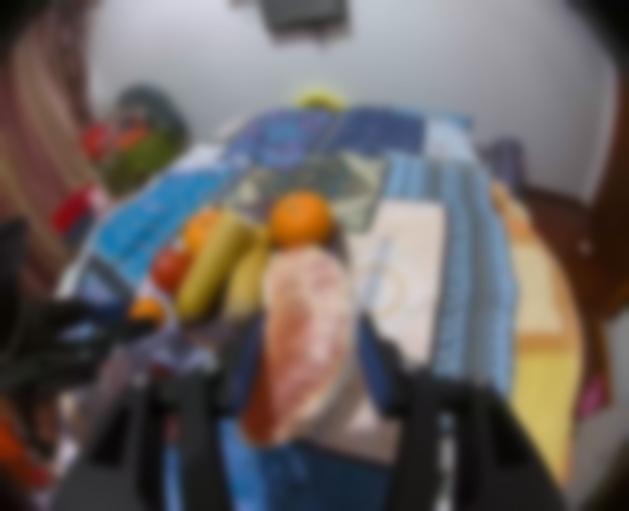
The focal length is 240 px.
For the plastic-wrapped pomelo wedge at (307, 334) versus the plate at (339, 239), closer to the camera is the plastic-wrapped pomelo wedge.
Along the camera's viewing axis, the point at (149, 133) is 114.1 centimetres out.
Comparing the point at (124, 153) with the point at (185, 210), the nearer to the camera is the point at (185, 210).
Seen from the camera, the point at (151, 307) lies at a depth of 16.1 centimetres.
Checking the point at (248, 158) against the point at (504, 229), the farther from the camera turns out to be the point at (248, 158).
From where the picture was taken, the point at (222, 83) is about 106.1 centimetres away.
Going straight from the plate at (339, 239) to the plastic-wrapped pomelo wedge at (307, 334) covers 14.9 centimetres.
